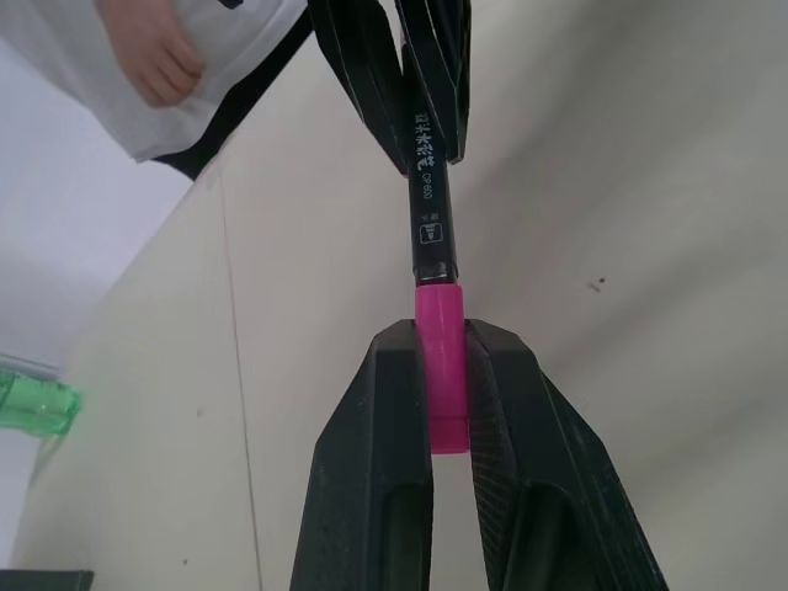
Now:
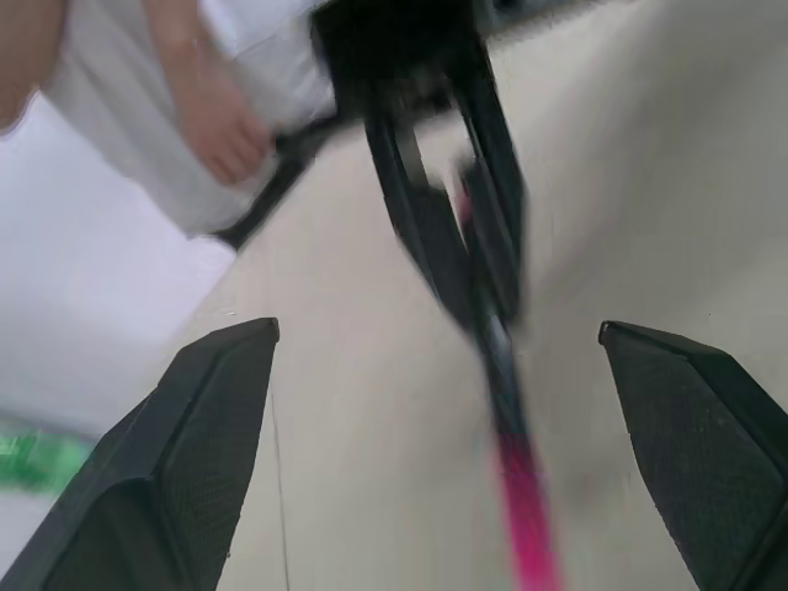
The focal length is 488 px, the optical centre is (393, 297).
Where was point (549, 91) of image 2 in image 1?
[508, 20]
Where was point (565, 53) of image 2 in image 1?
out of view
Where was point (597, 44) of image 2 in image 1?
out of view
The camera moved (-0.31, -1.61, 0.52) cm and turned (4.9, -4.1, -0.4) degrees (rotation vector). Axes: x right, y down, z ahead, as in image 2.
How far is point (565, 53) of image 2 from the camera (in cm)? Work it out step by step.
Same point in image 1: out of view, so can't triangulate
Estimated depth ~ 28.8 cm
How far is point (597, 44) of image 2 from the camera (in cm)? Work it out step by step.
Same point in image 1: out of view, so can't triangulate
Estimated depth ~ 27.2 cm
